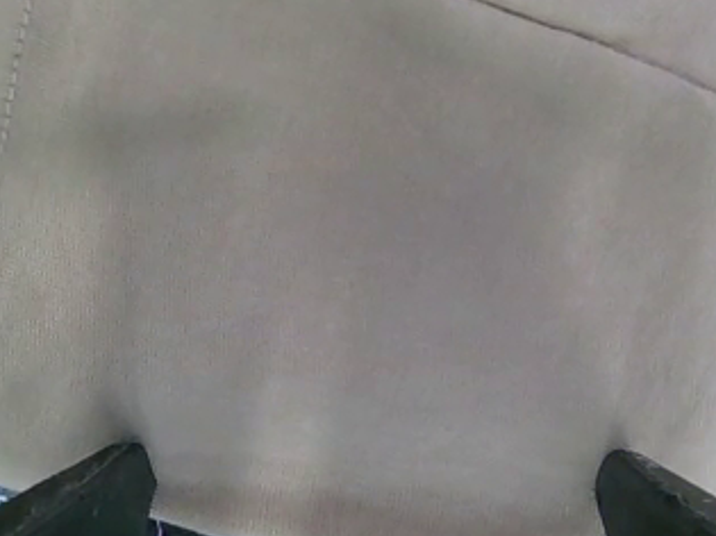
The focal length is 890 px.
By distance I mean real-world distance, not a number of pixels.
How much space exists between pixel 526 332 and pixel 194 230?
0.055m

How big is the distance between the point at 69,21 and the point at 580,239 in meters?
0.083

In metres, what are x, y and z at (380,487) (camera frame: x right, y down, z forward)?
(0.004, 0.038, 0.149)

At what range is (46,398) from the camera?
0.146 m

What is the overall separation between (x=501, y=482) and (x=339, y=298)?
0.042 metres

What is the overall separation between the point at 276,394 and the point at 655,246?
65mm

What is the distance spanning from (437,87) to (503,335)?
40 mm

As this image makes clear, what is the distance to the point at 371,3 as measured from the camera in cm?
13.2

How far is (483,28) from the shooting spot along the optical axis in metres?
0.133

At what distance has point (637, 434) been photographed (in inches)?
5.73

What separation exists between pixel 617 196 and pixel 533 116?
0.71 inches

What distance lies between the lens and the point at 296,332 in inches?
5.62

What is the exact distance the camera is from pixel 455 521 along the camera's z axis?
0.493 ft

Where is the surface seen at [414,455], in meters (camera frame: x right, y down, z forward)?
(0.010, 0.032, 0.147)

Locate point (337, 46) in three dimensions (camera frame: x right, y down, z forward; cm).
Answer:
(-0.3, -3.2, 13.3)

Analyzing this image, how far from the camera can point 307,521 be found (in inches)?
5.94

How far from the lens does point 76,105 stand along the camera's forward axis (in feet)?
0.446

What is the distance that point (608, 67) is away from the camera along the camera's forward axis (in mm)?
133
